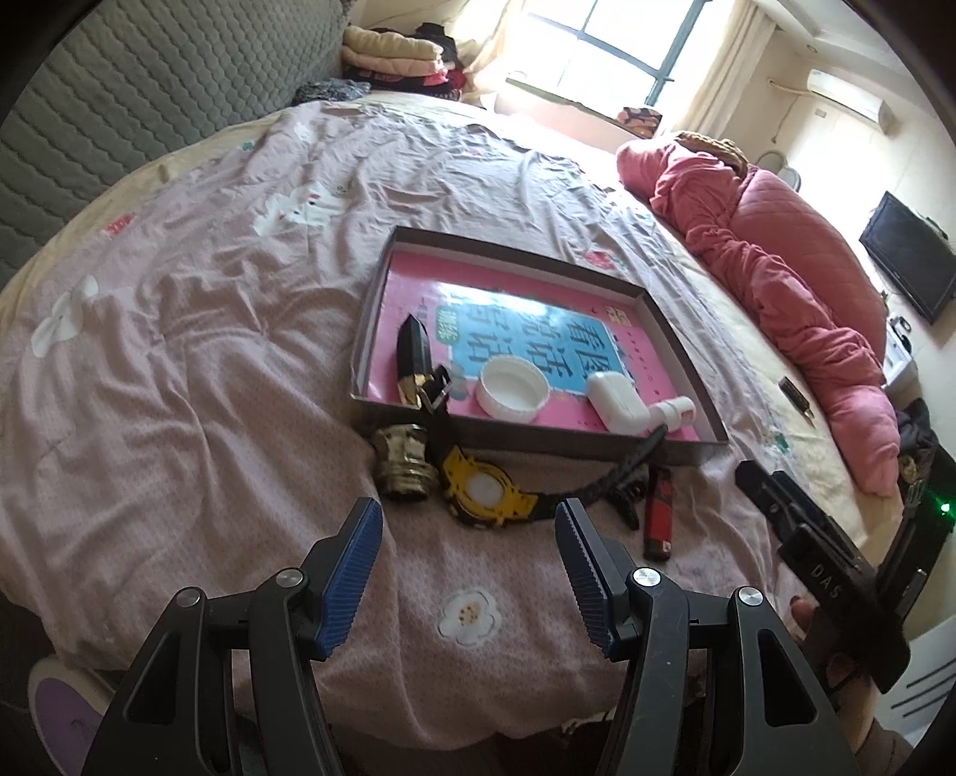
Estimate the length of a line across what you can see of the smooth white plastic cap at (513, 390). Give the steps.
Actual size ≈ 4.9 cm
Edge pixels: (480, 374), (544, 406)
Size in pixels = √((544 - 480)² + (406 - 374)²) = 72 px
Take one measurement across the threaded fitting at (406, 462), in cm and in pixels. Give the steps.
Actual size ≈ 2.8 cm
Edge pixels: (375, 466), (426, 460)
Size in pixels = √((426 - 375)² + (466 - 460)²) = 51 px
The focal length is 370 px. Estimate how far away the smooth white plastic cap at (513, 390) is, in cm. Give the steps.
Depth = focal length × actual size / size in pixels = 370 × 4.9 / 72 = 25.2 cm
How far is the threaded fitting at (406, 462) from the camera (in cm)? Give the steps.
Depth = focal length × actual size / size in pixels = 370 × 2.8 / 51 = 20.3 cm
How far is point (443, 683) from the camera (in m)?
0.151
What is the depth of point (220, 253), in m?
0.271
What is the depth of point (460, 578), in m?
0.183
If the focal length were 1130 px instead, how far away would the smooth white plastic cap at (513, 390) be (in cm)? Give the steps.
Depth = focal length × actual size / size in pixels = 1130 × 4.9 / 72 = 76.9 cm
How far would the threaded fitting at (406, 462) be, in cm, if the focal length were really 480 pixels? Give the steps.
Depth = focal length × actual size / size in pixels = 480 × 2.8 / 51 = 26.4 cm
